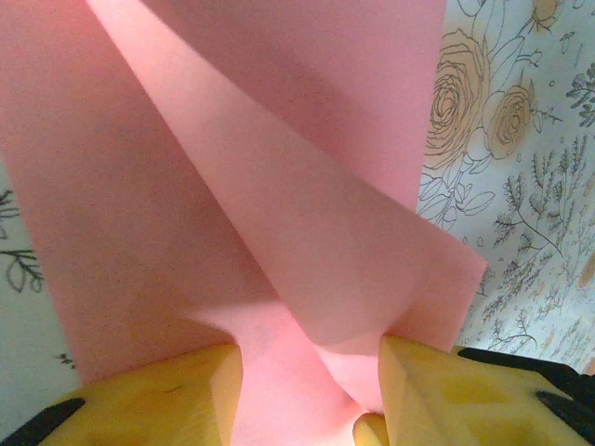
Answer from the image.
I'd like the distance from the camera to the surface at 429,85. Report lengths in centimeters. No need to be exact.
10 centimeters
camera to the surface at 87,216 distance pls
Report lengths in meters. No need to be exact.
0.06 meters
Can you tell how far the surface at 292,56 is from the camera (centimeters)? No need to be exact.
7 centimeters
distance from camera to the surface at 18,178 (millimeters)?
54 millimeters
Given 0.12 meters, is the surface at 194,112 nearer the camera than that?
yes
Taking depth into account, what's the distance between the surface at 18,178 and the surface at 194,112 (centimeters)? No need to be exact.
3 centimeters
